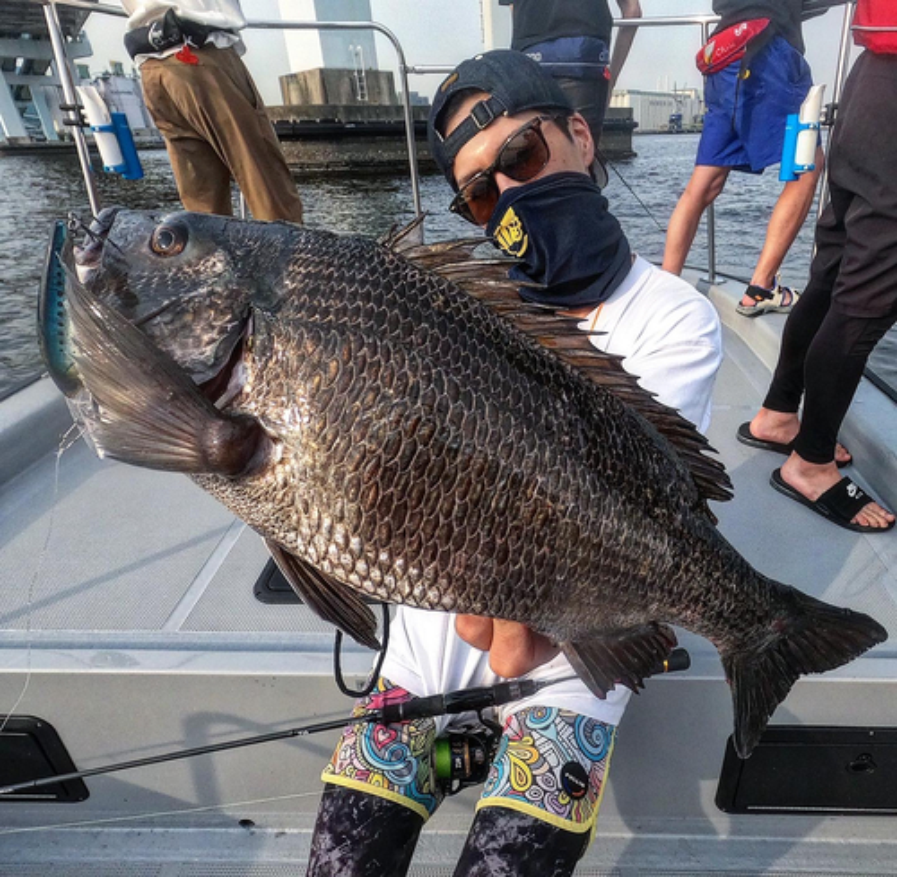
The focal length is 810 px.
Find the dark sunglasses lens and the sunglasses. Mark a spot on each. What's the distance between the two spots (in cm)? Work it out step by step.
Dark sunglasses lens: pixel (524, 155), depth ~ 88.9 cm
Sunglasses: pixel (508, 164), depth ~ 89.0 cm
Offset in the image plane ~ 2.0 cm
Depth offset = 89.0 - 88.9 = 0.1 cm
Straight-line distance = sqrt(offset in the image plane**2 + depth offset**2) = sqrt(2.0**2 + 0.1**2) = 2.0 cm
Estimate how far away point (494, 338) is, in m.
0.72
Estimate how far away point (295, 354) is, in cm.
66.9
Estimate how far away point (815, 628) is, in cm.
83.8
